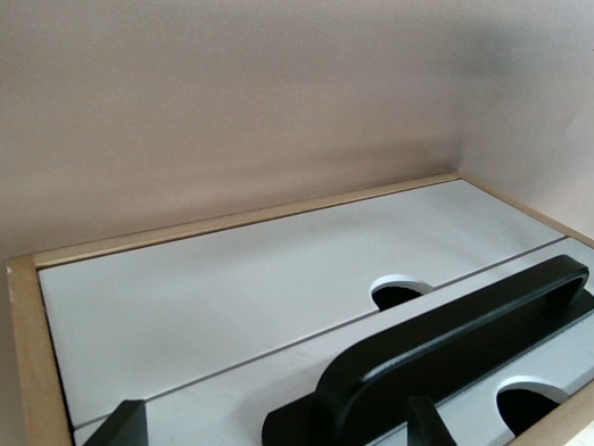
Question: So how far away from us is pixel (232, 358) in this picture? Answer in cm. Round it. Format: JSON
Answer: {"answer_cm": 19}

Question: From the viewpoint of this shot, is pixel (496, 2) under 17 cm away? Format: JSON
Answer: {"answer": false}

Question: How far from the camera would you say pixel (547, 24) is? Answer in cm. Round it. Format: JSON
Answer: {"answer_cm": 37}

Question: Depth reading at pixel (497, 396)? Answer in cm. Round it. Format: JSON
Answer: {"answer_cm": 18}

Question: What's the front-to-back distance from pixel (379, 402) to pixel (40, 125), relative to the camera? Answer in cm. Round it. Format: JSON
Answer: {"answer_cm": 4}

